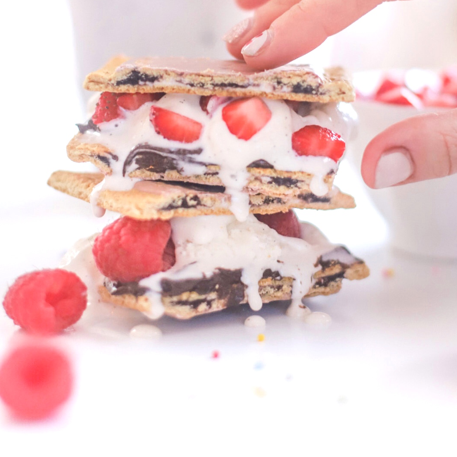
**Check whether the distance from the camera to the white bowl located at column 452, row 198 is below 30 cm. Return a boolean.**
False

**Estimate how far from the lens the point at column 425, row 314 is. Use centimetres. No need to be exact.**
Approximately 36 cm

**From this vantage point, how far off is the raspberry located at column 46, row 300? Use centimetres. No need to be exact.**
Approximately 34 cm

